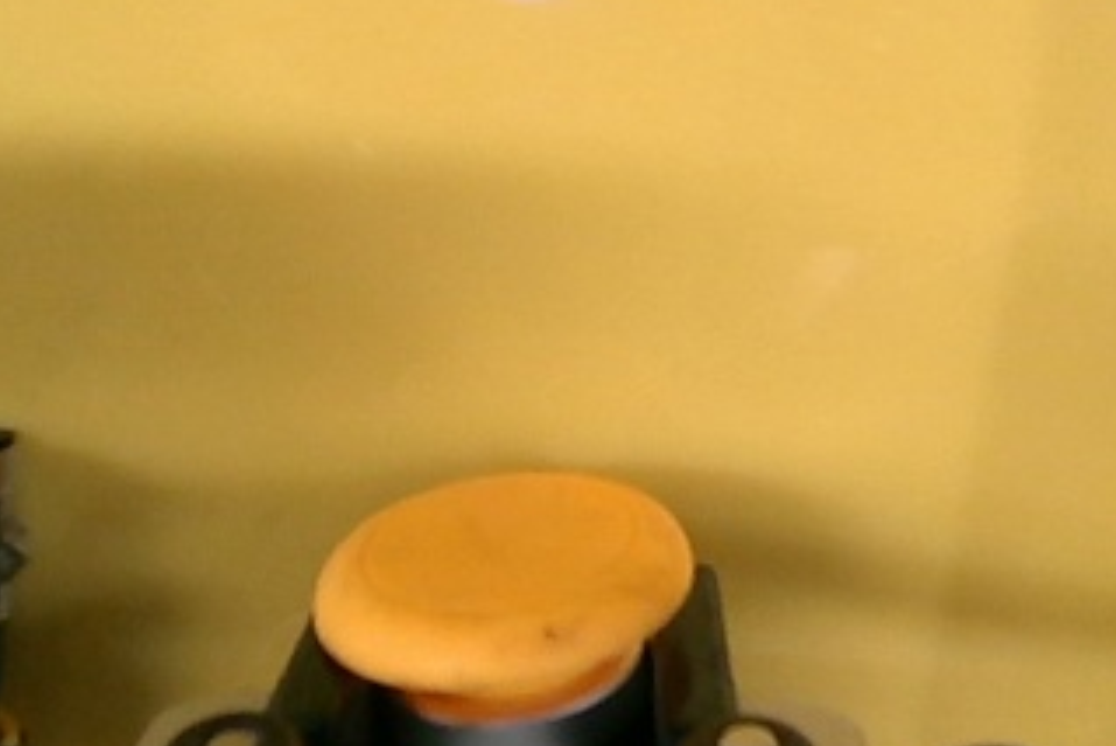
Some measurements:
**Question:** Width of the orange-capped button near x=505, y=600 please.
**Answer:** approximately 3.7 centimetres

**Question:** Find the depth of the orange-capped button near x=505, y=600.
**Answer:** approximately 13.2 centimetres

